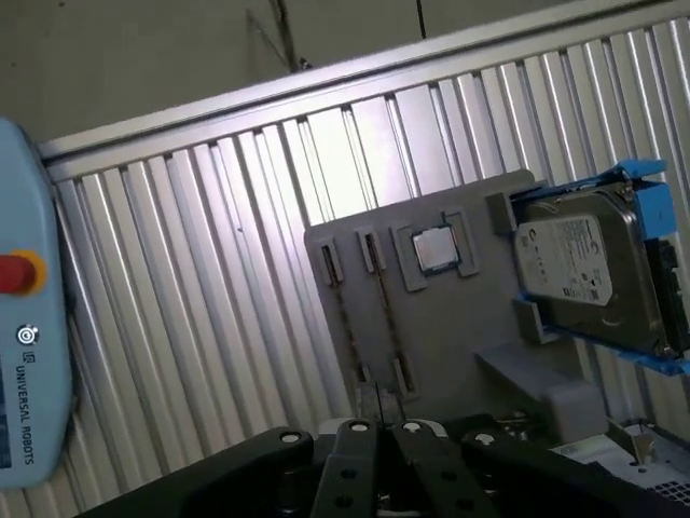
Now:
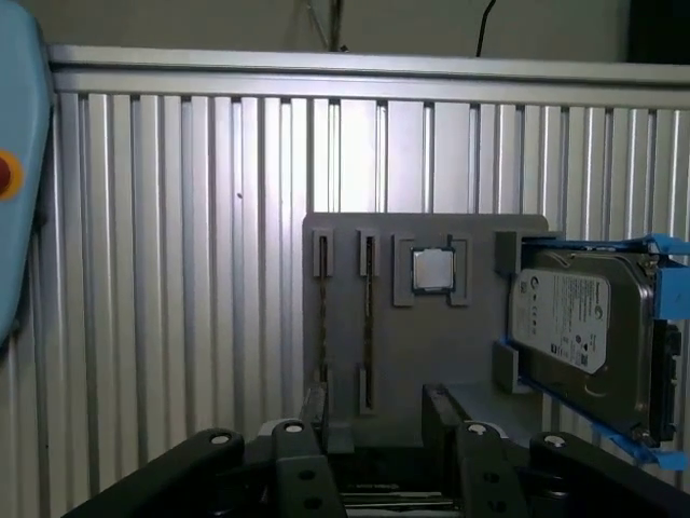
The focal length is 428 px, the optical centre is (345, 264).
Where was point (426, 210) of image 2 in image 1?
[414, 195]
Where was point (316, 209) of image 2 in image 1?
[313, 223]
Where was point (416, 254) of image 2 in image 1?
[416, 238]
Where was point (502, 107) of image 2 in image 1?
[459, 78]
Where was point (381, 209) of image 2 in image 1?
[372, 206]
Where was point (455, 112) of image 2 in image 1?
[416, 96]
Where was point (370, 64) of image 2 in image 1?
[325, 75]
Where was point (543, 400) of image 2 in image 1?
[575, 342]
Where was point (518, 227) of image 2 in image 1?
[504, 186]
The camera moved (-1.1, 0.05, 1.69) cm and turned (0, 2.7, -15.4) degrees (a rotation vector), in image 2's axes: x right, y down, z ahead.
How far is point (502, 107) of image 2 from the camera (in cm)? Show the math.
In image 1: (459, 78)
Lens distortion: small
With the camera's turn undone = (459, 78) rotated by (0, -2.7, 15.4) degrees = (482, 114)
Parallax in x = 482 - 502 = -20 px
Pixels from centre = 482 - 345 = 137 px
Depth = (focal length * move right - pixels from centre * move ahead) / parallax = (428 * (-1.1) - 137 * 1.69) / (-20) = (-470.8 - 231.53) / (-20) = -702.33 / (-20) = 35.1 cm
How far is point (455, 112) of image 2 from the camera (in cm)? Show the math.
In image 1: (416, 96)
Lens distortion: small
With the camera's turn undone = (416, 96) rotated by (0, -2.7, 15.4) degrees = (437, 119)
Parallax in x = 437 - 455 = -18 px
Pixels from centre = 437 - 345 = 92 px
Depth = (focal length * move right - pixels from centre * move ahead) / parallax = (428 * (-1.1) - 92 * 1.69) / (-18) = (-470.8 - 155.48) / (-18) = -626.28 / (-18) = 34.8 cm
